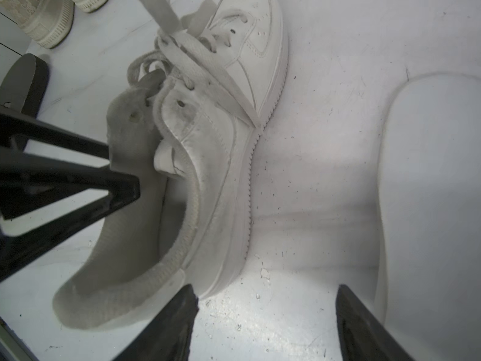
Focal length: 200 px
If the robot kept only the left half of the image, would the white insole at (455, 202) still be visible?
No.

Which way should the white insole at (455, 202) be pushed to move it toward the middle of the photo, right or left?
Left.

